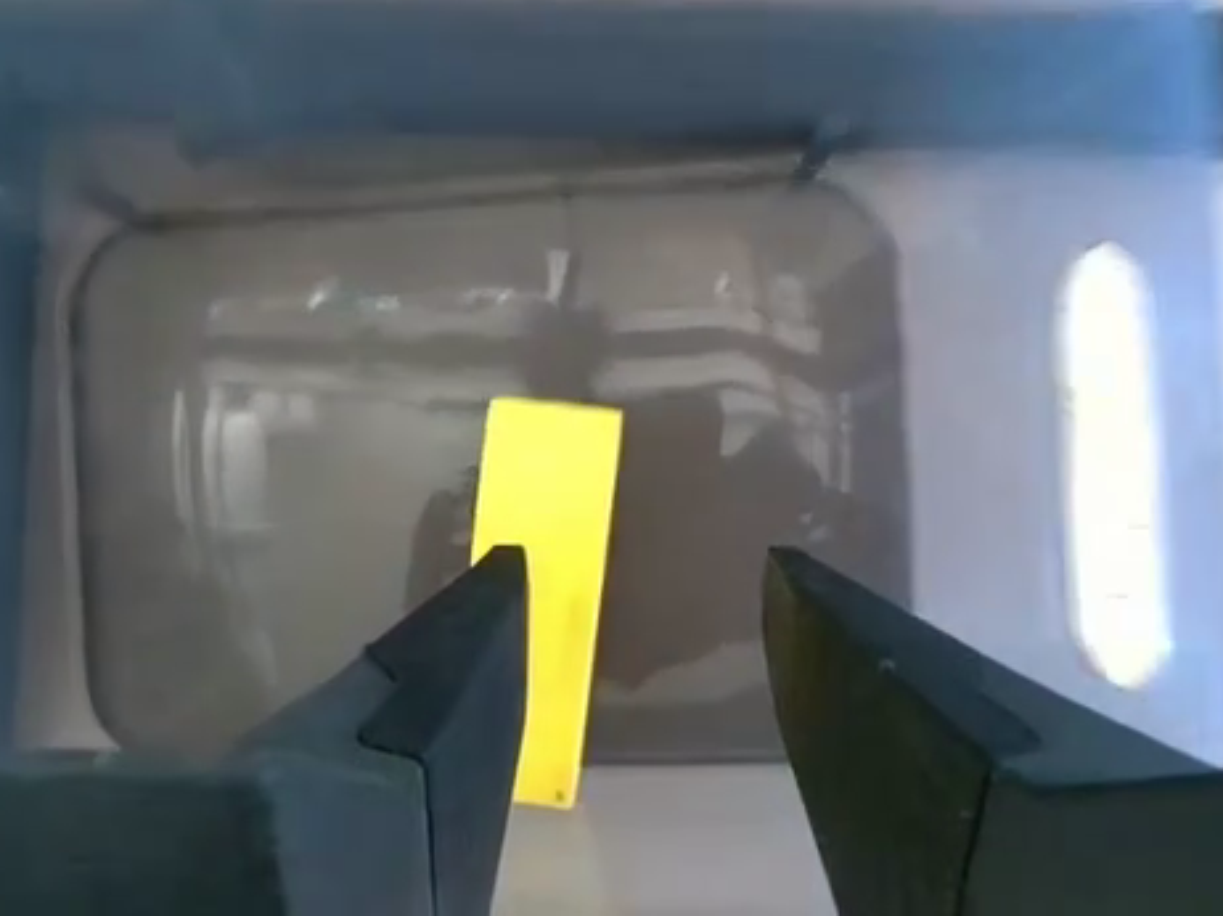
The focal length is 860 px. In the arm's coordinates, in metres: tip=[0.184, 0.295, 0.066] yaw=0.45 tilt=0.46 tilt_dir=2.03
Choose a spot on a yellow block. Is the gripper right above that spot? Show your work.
Yellow block: at (551, 586)
Where the gripper would land: (614, 578)
Offset right in the image: about -0.013 m
Offset up in the image: about -0.001 m
Image right, in the arm's axes = (cos(yaw), sin(yaw)) = (cos(0.45), sin(0.45)) = (0.900, 0.435)
Image up, in the arm's axes = (-sin(yaw), cos(yaw)) = (-0.435, 0.900)
Move = offset right * image right + offset up * image up = -0.013 * (0.900, 0.435) + (-0.001) * (-0.435, 0.900) = (-0.011, -0.007) m
Goal = tip + move = (0.184, 0.295) + (-0.011, -0.007) = (0.173, 0.288) m
Distance to move = sqrt((-0.011)^2 + (-0.007)^2) = 0.013 m
Lined up (within 0.02 m)? 0.013 < 0.02, so yes
